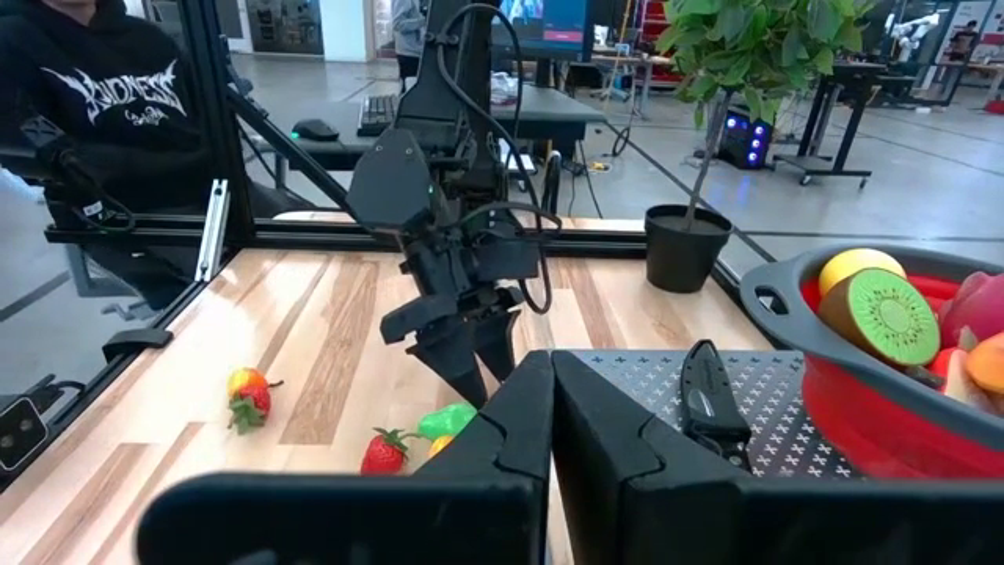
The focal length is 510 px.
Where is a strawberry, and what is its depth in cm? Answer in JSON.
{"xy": [385, 455], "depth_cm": 40.7}
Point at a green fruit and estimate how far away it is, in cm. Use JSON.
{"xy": [447, 421], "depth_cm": 45.4}
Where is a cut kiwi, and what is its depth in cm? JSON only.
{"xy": [876, 311], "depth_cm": 23.8}
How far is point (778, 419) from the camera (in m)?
0.303
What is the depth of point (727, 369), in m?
0.343
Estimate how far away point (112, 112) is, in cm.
121.3
